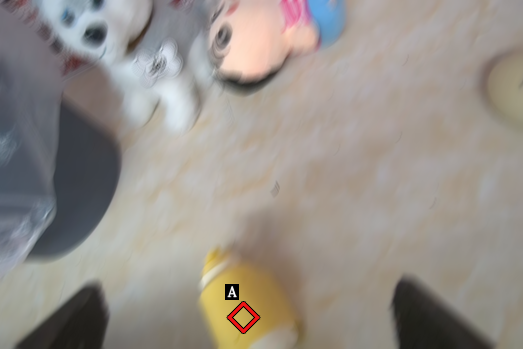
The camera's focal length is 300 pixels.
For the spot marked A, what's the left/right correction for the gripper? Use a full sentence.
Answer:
To be in line with the spot marked A, the fingertips should slide 0.3 cm left.
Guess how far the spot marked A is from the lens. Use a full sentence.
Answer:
The photo places the spot marked A at a depth of 20.9 cm.
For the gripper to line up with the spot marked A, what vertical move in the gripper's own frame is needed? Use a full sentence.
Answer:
In the eye-in-hand camera, the up/down gap between the gripper's aim and the spot marked A is 11.2 cm down.
